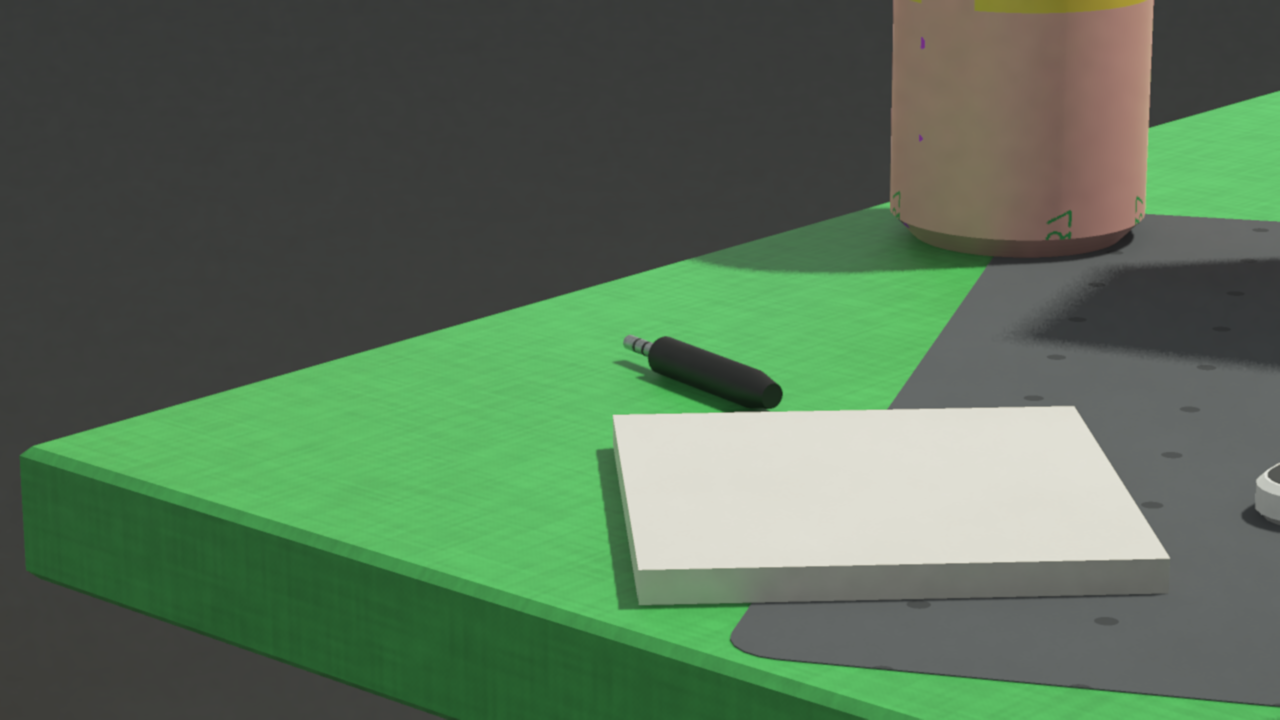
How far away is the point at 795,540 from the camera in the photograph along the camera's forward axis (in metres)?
0.622

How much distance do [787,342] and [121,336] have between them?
2.525m

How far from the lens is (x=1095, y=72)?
2.763ft

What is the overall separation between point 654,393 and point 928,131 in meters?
0.149

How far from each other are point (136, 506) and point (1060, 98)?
279mm

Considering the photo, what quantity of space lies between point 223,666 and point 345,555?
177.5cm

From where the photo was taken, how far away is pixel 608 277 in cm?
346.4

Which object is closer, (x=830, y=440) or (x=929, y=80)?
(x=830, y=440)

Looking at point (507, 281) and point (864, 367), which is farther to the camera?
point (507, 281)

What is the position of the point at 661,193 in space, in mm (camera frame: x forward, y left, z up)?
(3836, -25, 191)

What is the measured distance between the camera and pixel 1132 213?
2.833 feet

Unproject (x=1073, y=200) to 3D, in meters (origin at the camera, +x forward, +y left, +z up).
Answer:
(0.849, -0.110, 0.041)

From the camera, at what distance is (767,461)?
0.669 m

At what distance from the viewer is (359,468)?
27.13 inches

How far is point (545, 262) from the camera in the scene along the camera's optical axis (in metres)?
3.526

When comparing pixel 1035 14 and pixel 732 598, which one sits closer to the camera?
pixel 732 598

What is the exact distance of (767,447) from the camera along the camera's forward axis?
678 mm

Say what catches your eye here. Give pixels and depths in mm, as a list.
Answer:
- tile (877, 507): 641 mm
